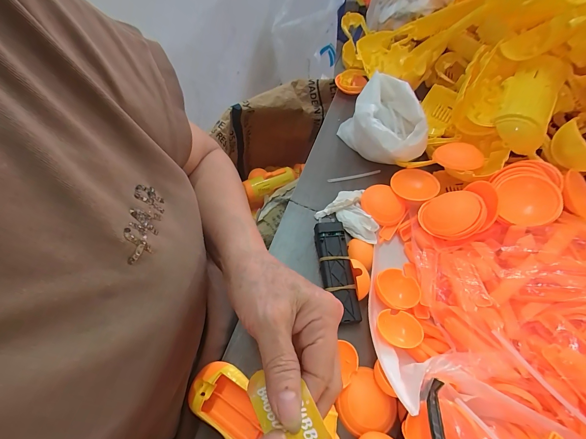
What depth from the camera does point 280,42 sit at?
48.35 inches

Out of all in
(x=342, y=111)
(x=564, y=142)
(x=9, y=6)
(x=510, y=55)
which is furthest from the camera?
(x=342, y=111)

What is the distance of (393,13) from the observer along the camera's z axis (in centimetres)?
48.5

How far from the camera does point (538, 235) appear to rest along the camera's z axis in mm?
261

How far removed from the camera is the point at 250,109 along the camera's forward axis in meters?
0.644

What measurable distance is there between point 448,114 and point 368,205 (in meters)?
0.197

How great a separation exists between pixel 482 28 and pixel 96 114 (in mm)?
490

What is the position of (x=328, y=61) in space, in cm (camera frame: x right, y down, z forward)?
(17.6, -77.9, 137.2)

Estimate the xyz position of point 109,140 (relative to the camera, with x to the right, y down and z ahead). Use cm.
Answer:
(-11.3, -4.9, 17.1)

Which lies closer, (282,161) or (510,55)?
(510,55)

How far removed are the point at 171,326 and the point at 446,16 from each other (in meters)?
0.537

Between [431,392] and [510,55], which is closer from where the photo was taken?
[431,392]

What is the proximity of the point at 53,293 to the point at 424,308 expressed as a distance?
0.296 metres

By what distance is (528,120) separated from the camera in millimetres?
291

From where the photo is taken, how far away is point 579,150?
0.973 feet

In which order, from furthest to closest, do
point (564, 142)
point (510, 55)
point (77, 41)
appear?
point (510, 55) > point (564, 142) > point (77, 41)

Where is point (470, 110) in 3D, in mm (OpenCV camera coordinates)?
(214, -131, 335)

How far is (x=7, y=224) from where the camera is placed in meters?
0.121

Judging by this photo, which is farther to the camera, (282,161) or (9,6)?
(282,161)

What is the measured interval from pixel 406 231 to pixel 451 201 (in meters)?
0.059

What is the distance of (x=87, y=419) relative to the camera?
0.142m

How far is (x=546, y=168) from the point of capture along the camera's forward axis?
28.7 centimetres

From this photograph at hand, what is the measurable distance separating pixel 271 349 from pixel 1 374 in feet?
0.387
